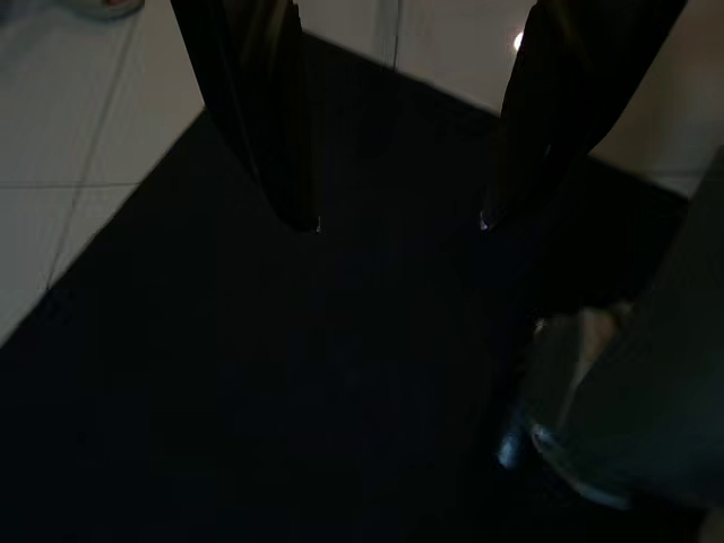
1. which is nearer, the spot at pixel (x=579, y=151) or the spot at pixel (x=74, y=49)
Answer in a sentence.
The spot at pixel (x=579, y=151) and the spot at pixel (x=74, y=49) differ in depth, and the closer of them is the spot at pixel (x=579, y=151).
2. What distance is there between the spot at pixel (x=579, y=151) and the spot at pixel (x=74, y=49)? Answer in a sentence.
The 3D distance between the spot at pixel (x=579, y=151) and the spot at pixel (x=74, y=49) comes to 1055 mm.
